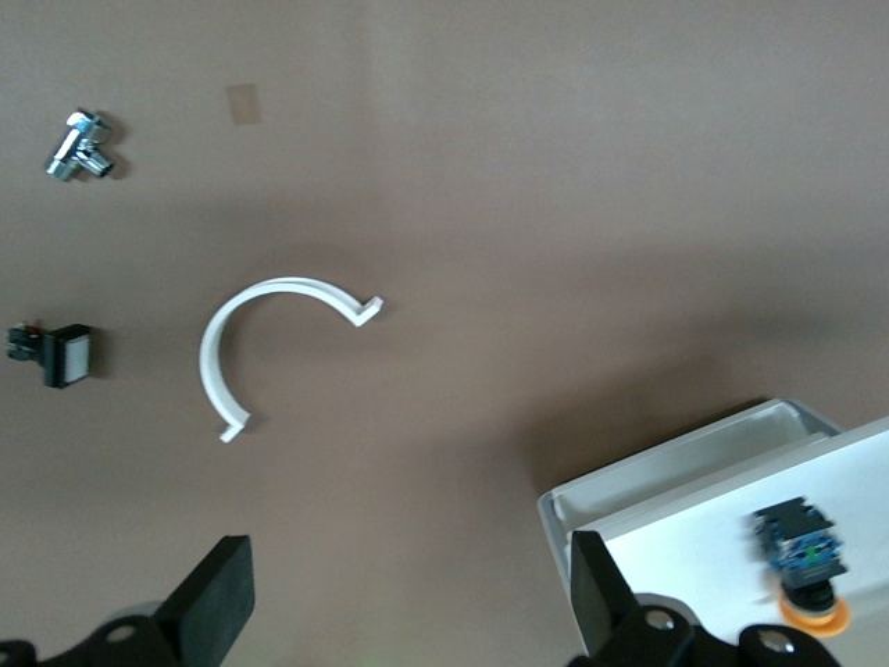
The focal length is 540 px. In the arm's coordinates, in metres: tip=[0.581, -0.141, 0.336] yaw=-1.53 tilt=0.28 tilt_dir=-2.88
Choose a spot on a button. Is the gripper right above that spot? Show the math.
Button: at (803, 556)
Spot straight below the gripper: (412, 276)
Error right in the image: about 0.292 m
Error up in the image: about -0.188 m
Image right, in the arm's axes = (cos(yaw), sin(yaw)) = (cos(-1.53), sin(-1.53)) = (0.041, -0.999)
Image up, in the arm's axes = (-sin(yaw), cos(yaw)) = (0.999, 0.041)
Move = error right * image right + error up * image up = 0.292 * (0.041, -0.999) + (-0.188) * (0.999, 0.041) = (-0.176, -0.299) m
Target = tip + move = (0.581, -0.141) + (-0.176, -0.299) = (0.405, -0.440) m
Length of the move = sqrt((-0.176)^2 + (-0.299)^2) = 0.347 m
Lined up (within 0.02 m)? 0.347 >= 0.02, so no
